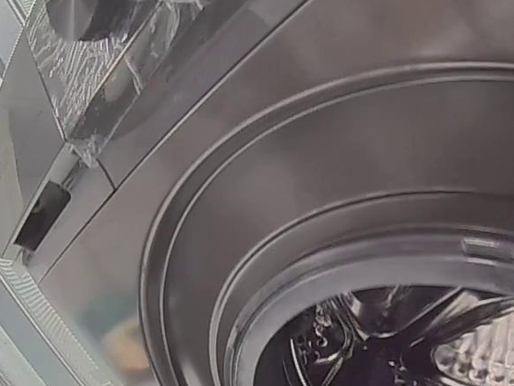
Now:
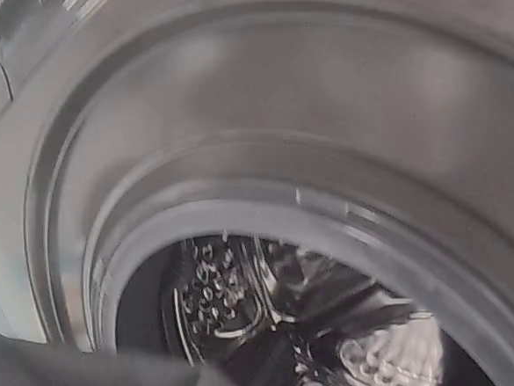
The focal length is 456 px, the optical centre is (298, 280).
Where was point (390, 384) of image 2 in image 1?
[487, 379]
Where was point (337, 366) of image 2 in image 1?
[433, 371]
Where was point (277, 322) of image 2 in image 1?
[366, 340]
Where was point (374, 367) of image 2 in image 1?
[467, 364]
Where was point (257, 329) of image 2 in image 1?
[351, 350]
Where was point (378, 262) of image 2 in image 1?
out of view
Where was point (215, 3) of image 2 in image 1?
[352, 76]
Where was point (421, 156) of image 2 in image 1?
out of view
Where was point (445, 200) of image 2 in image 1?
out of view
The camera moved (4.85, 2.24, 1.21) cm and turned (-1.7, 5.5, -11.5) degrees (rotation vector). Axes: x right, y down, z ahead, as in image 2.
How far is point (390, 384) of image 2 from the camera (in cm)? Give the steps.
In image 1: (487, 379)
Lens distortion: too large to triangulate
Estimated depth ≈ 57.5 cm
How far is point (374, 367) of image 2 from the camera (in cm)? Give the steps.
In image 1: (467, 364)
Lens distortion: too large to triangulate
Estimated depth ≈ 58.1 cm
